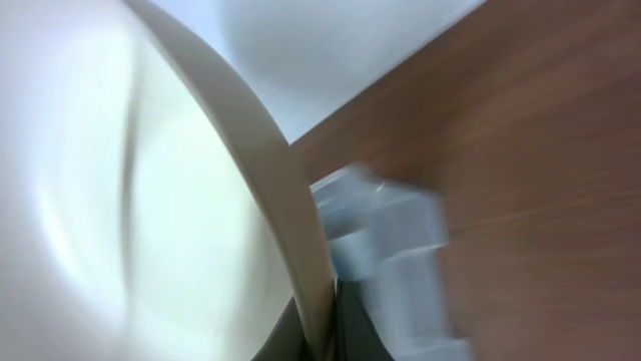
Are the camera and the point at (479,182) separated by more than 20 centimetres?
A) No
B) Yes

B

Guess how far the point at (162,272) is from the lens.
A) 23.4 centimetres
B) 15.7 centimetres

B

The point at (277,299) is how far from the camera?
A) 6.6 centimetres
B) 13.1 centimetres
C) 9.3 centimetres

B

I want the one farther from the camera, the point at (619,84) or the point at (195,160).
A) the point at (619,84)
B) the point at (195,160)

A

